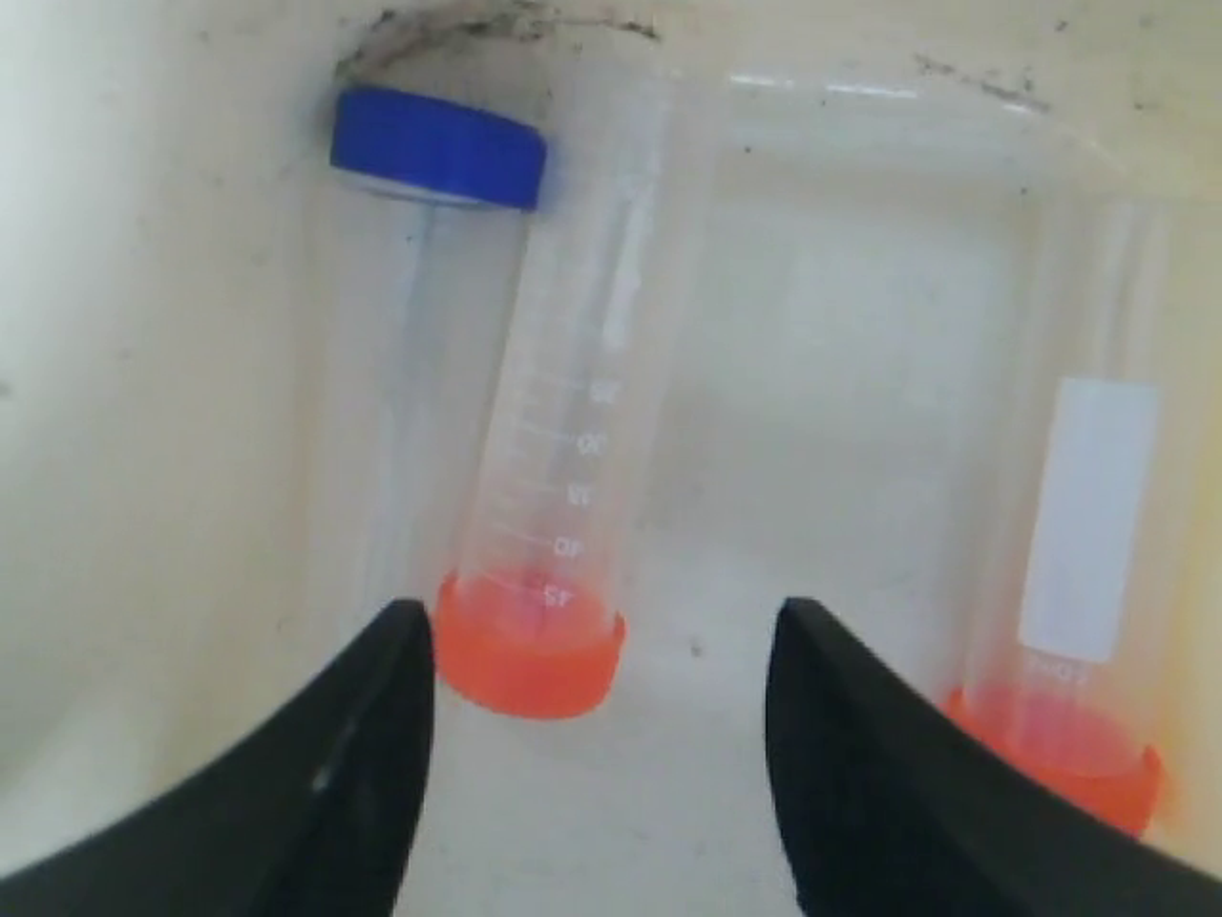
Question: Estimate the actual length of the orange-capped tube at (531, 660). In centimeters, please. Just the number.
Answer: 11.4

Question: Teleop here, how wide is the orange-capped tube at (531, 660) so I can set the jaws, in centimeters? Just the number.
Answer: 3.0

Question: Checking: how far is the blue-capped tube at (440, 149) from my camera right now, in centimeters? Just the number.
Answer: 14.0

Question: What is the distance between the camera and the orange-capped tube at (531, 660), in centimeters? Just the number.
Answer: 15.8

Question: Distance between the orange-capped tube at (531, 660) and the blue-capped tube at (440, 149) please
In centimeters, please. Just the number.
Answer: 8.3

